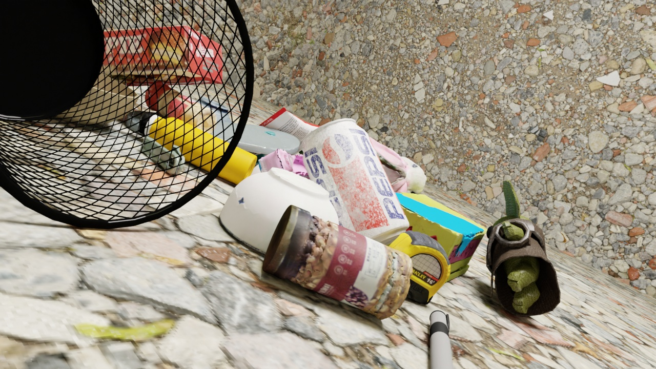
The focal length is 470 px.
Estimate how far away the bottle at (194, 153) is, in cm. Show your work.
Opposite edges: (146, 122), (251, 173)
Physical size ~ 14.4 cm
Apparent size = sqrt((251 - 146)**2 + (173 - 122)**2) = 117 px
Distance from the camera = focal length * physical size / apparent size = 470 * 14.4 / 117 = 57.8 cm
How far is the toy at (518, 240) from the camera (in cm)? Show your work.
Opposite edges: (503, 182), (545, 312)
Physical size ~ 17.9 cm
Apparent size = sqrt((545 - 503)**2 + (312 - 182)**2) = 137 px
Distance from the camera = focal length * physical size / apparent size = 470 * 17.9 / 137 = 61.4 cm
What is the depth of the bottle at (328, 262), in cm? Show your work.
Opposite edges: (273, 236), (408, 291)
Physical size ~ 11.5 cm
Apparent size = sqrt((408 - 273)**2 + (291 - 236)**2) = 146 px
Distance from the camera = focal length * physical size / apparent size = 470 * 11.5 / 146 = 37.0 cm
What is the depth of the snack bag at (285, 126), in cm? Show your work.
Opposite edges: (245, 126), (318, 126)
Physical size ~ 13.0 cm
Apparent size = 318 - 245 = 73 px
Distance from the camera = focal length * physical size / apparent size = 470 * 13.0 / 73 = 83.7 cm
